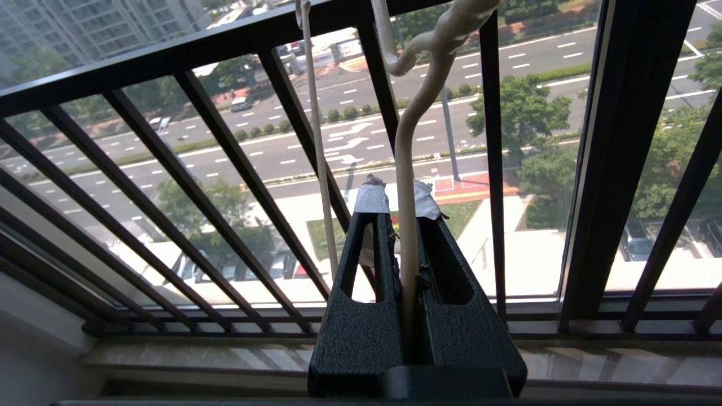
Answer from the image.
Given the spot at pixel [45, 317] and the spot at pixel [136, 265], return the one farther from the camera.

I think the spot at pixel [45, 317].

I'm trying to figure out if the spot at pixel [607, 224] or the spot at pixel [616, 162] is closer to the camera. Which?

Closer: the spot at pixel [616, 162]

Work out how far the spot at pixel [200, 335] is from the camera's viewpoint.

Approximately 1204 mm.

